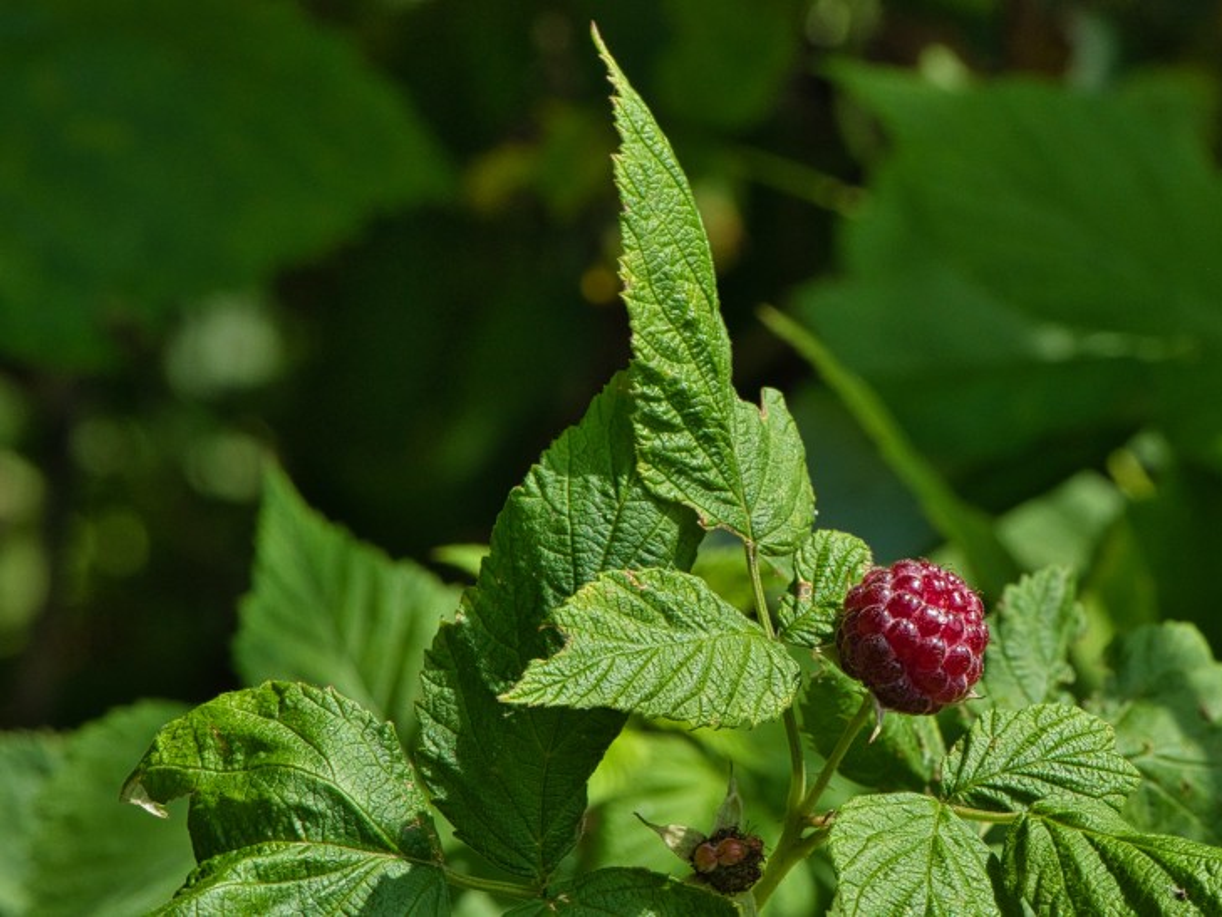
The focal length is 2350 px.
### Please determine whether the red raspberry at x=912, y=636 is closer to the camera than point x=1036, y=642.
yes

### how far away is the green stem at x=788, y=713 from the compound leaf at x=693, y=356
Use a full sentence.
The segment joining the compound leaf at x=693, y=356 and the green stem at x=788, y=713 has a length of 4.0 cm.

### Compute the depth of the compound leaf at x=693, y=356 in camera coordinates. Use a full sentence.
The distance between the lens and the compound leaf at x=693, y=356 is 25.2 cm.

